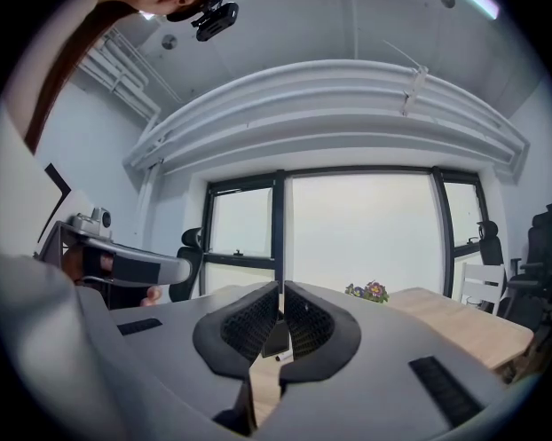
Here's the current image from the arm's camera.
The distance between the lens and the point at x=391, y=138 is 2.5 feet.
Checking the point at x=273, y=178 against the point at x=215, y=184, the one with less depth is the point at x=273, y=178.
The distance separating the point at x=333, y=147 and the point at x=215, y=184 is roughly 4.4 feet.
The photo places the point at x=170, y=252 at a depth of 4.0 feet.
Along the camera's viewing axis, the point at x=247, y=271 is 4.1 feet out.
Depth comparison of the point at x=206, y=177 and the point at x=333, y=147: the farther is the point at x=206, y=177.
